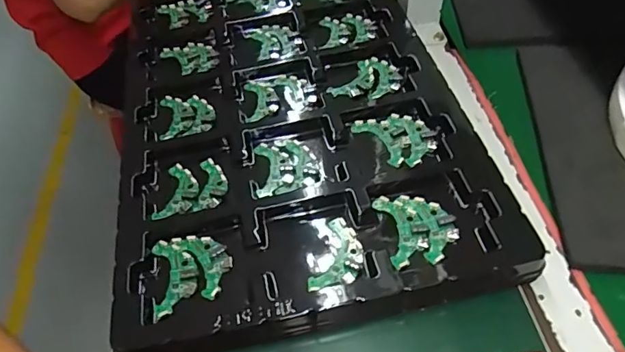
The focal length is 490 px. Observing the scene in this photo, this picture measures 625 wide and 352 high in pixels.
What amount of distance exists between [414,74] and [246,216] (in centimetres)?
22.0

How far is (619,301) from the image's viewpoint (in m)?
0.355

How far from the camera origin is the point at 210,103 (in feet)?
1.592

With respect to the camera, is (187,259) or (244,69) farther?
(244,69)

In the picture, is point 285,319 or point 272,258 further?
point 272,258

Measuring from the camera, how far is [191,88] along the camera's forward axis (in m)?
0.492

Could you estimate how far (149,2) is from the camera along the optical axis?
1.946 feet

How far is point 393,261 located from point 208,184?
0.550 feet

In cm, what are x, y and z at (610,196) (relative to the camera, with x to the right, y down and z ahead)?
(23.5, 1.6, 39.7)

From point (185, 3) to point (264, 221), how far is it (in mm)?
340

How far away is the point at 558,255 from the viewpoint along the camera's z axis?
0.377 m

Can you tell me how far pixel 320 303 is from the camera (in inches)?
13.21

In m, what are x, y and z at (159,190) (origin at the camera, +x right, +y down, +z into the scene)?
(-0.134, 0.013, 0.425)

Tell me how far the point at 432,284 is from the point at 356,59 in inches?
10.37

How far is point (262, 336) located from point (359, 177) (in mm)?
143

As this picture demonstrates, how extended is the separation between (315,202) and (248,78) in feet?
0.566

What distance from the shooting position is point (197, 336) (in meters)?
0.329

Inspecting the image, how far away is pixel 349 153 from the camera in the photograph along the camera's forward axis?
0.436 meters

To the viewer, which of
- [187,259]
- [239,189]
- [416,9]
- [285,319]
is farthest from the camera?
[416,9]

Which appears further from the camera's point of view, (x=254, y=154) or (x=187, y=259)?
(x=254, y=154)

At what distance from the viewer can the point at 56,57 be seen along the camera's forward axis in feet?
2.912

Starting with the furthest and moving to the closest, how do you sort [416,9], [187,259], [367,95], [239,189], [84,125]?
1. [84,125]
2. [416,9]
3. [367,95]
4. [239,189]
5. [187,259]

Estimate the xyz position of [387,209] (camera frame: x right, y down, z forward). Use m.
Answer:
(0.058, 0.026, 0.390)
